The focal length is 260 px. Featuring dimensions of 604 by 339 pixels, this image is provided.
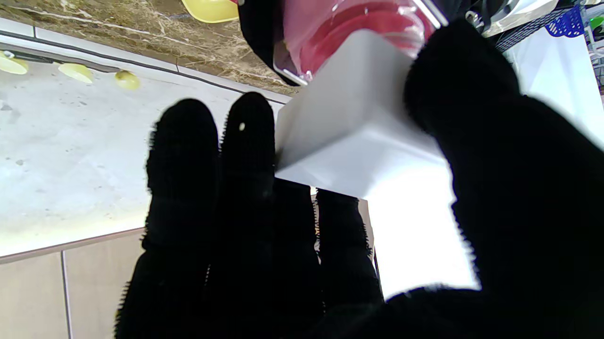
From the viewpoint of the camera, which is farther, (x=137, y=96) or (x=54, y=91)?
(x=137, y=96)

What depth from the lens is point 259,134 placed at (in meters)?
0.096

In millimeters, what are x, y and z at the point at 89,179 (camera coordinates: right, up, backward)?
(-300, -16, -376)

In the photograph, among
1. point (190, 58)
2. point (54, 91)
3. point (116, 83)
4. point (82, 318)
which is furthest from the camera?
point (190, 58)

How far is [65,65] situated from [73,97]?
66mm

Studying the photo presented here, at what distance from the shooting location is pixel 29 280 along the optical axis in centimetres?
30.1

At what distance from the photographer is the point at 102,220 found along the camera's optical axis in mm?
374

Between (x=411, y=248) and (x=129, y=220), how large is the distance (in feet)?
3.467

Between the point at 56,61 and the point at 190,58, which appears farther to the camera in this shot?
the point at 190,58

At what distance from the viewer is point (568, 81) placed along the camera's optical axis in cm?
148.0

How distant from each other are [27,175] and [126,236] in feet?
0.479

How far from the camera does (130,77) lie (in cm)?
49.5

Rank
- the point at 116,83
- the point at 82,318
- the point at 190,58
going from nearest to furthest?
the point at 82,318
the point at 116,83
the point at 190,58

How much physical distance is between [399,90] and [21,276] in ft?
1.451

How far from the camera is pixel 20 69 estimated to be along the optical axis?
375 millimetres

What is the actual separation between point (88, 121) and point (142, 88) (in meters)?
0.129

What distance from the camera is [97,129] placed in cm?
41.3

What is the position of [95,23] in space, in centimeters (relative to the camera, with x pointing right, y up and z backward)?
(-32.7, 23.9, -41.9)

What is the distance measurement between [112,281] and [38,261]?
9.3cm

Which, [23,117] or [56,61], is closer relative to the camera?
[23,117]

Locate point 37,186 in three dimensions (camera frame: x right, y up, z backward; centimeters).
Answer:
(-33.2, -2.4, -33.0)

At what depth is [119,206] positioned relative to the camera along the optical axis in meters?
0.394

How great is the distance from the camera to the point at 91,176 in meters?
0.379
